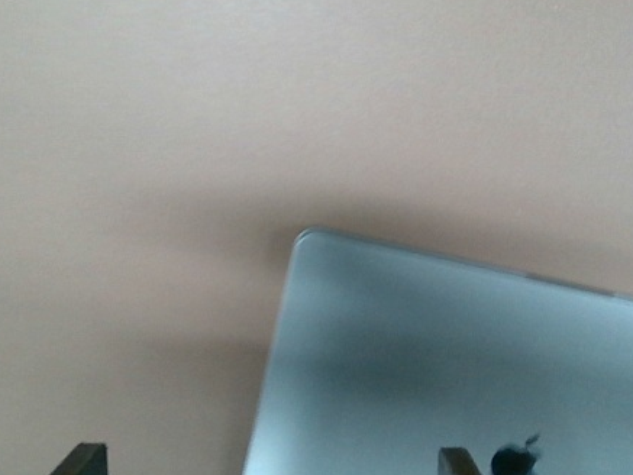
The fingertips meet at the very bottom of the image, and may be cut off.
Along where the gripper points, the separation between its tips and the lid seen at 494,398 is fifteen centimetres.
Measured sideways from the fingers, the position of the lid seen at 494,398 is twelve centimetres right.
